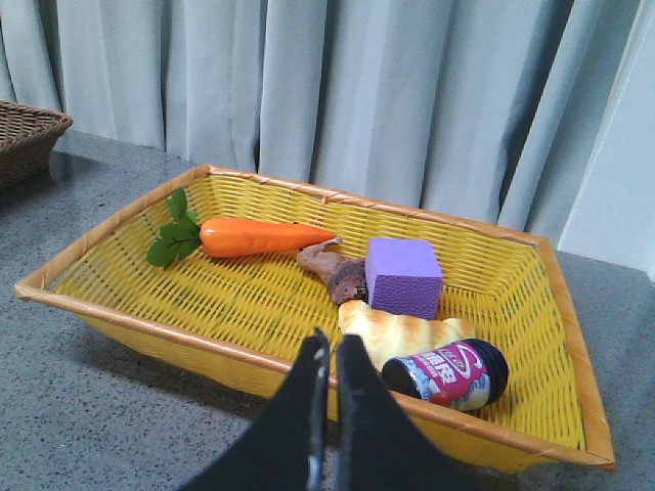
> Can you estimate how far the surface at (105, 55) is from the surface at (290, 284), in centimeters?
46.7 cm
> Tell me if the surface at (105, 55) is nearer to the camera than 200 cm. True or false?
True
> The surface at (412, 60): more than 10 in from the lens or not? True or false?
True
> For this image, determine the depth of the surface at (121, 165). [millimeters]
707 mm
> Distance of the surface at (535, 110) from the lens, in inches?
24.3 in
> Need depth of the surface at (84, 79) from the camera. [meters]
0.753 m
